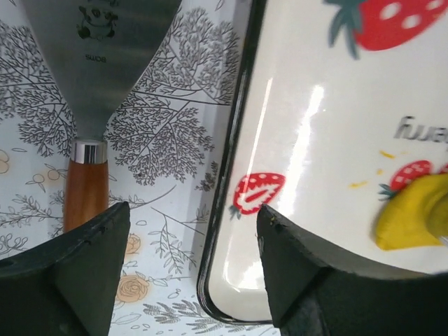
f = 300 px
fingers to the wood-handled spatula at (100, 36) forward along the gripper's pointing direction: 6.6 cm
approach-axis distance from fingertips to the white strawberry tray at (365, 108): 7.2 cm
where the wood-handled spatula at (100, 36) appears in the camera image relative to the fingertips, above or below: Above
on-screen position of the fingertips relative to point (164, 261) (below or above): Above
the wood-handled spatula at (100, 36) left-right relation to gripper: Left
